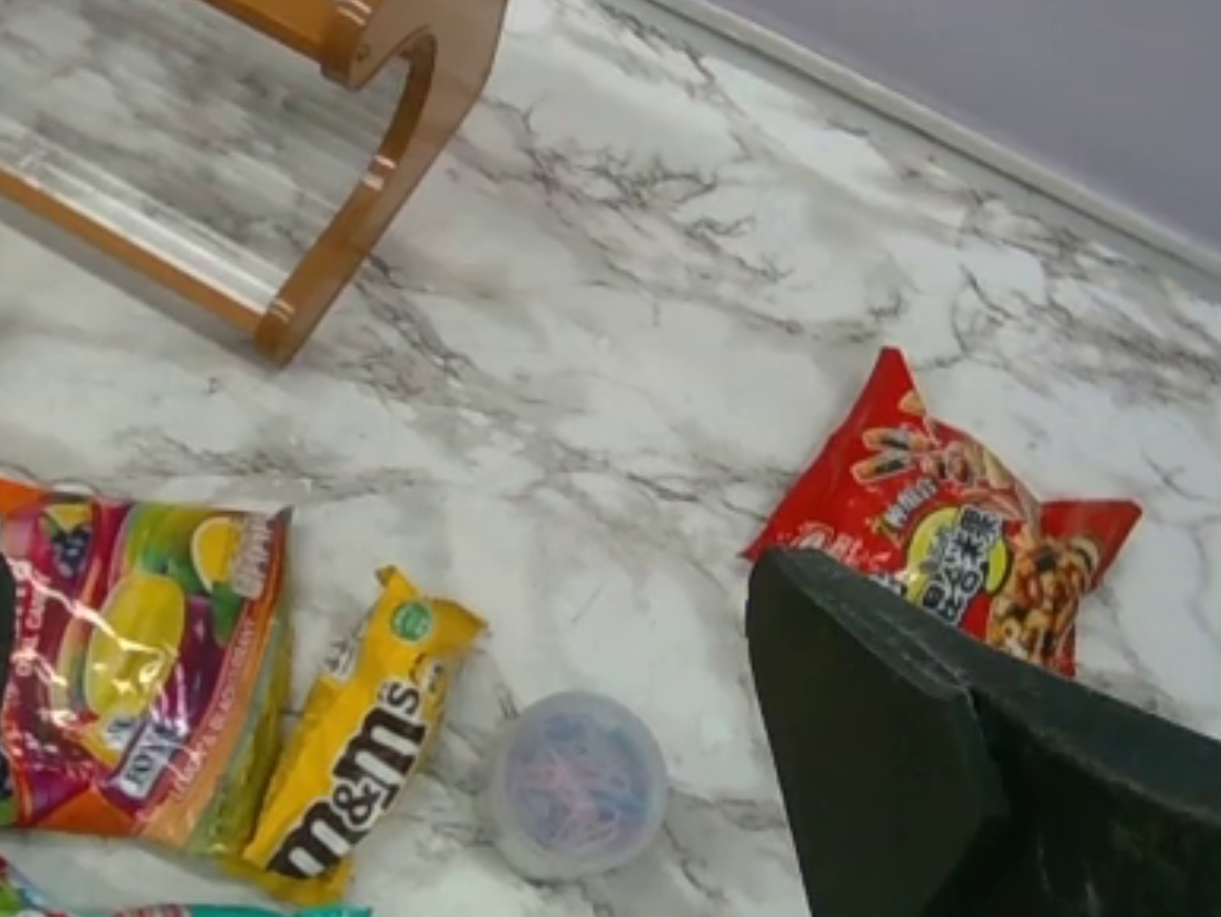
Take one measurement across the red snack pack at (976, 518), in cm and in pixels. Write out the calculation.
Real span ~ 12.0 cm
Endpoints: (821, 453), (1105, 573)
Span in the image = sqrt((1105 - 821)**2 + (573 - 453)**2) = 308 px
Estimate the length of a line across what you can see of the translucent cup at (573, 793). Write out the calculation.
Real span ~ 6.0 cm
Endpoints: (549, 695), (594, 873)
Span in the image = sqrt((594 - 549)**2 + (873 - 695)**2) = 184 px
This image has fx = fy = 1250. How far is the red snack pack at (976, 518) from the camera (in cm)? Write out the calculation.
Distance = focal length * real span / span in the image = 1250 * 12.0 / 308 = 48.7 cm
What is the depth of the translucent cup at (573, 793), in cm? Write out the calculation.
Distance = focal length * real span / span in the image = 1250 * 6.0 / 184 = 40.8 cm
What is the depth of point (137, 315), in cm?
52.9
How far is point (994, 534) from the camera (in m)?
0.484
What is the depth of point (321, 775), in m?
0.427
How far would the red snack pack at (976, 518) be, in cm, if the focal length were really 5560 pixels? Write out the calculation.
Distance = focal length * real span / span in the image = 5560 * 12.0 / 308 = 216.6 cm
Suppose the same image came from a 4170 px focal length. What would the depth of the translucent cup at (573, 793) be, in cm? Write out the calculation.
Distance = focal length * real span / span in the image = 4170 * 6.0 / 184 = 136.0 cm
